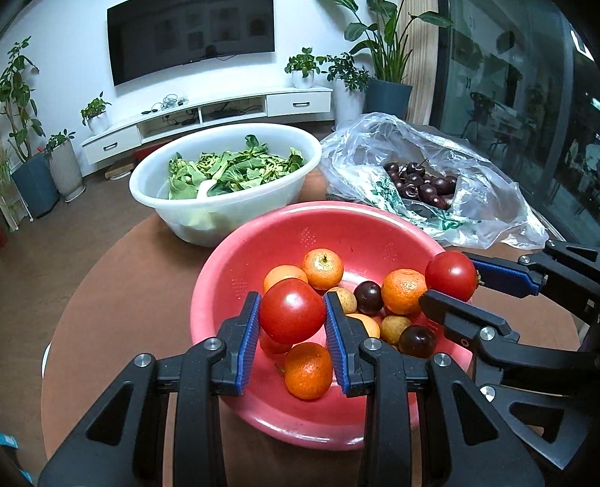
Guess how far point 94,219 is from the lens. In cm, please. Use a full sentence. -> The camera is separated from point 94,219 by 122.4cm.
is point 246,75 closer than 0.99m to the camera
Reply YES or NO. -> NO
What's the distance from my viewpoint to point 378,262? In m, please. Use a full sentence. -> The range from the camera to point 378,262 is 0.234m.
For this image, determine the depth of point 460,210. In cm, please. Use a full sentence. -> The camera sees point 460,210 at a depth of 26.5cm.
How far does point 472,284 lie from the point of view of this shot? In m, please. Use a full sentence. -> The camera sees point 472,284 at a depth of 0.119m.
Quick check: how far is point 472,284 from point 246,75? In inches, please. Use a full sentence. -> Measured point to point, point 472,284 and point 246,75 are 90.6in apart.
